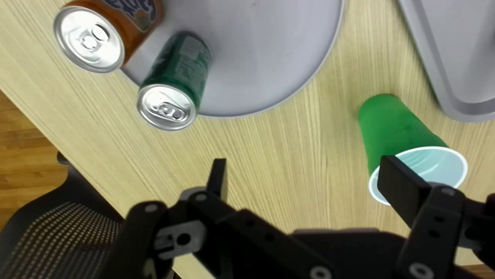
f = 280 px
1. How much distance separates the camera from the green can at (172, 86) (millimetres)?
242 millimetres
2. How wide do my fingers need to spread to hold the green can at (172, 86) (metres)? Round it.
0.05 metres
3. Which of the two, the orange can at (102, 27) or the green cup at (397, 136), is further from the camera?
the green cup
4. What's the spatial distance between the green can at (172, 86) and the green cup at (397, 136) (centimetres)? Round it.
23 centimetres
